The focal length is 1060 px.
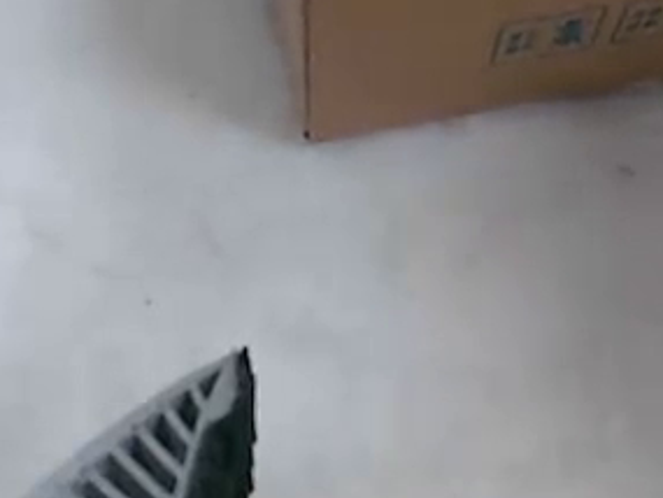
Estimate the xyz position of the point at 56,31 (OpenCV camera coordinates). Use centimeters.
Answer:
(-5.2, -4.1, 19.9)

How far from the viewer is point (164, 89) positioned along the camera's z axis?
7.71 inches

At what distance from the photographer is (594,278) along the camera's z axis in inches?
7.24

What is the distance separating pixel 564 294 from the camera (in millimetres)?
183

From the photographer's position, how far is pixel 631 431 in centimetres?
17.6

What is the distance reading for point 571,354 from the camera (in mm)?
180

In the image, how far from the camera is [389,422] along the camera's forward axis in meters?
0.17

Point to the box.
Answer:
[636, 8]

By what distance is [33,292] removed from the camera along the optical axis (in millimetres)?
180

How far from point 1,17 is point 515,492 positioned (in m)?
0.13

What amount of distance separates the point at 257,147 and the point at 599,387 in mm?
73

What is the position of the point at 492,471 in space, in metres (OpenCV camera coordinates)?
(0.026, 0.036, 0.173)

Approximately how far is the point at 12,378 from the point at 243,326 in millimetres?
39

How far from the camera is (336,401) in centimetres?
17.6

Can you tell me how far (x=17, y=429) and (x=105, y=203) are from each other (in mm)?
42
